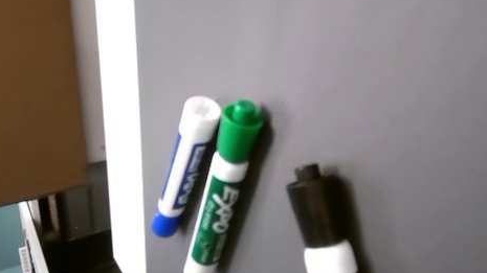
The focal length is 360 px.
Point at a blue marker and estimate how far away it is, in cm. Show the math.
Pixel: (185, 165)
Edges: (170, 163), (199, 171)
Size in pixels = √((199 - 170)² + (171 - 163)²) = 30 px
True size ≈ 1.7 cm
Distance = focal length · true size / size in pixels = 360 · 1.7 / 30 = 20.4 cm
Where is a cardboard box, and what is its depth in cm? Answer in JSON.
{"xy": [9, 66], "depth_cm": 54.4}
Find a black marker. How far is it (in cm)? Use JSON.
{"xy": [325, 228], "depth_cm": 11.8}
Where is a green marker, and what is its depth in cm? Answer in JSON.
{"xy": [225, 190], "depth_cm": 16.9}
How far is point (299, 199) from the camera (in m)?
0.121
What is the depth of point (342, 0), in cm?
11.6
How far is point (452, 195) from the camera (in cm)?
9.7
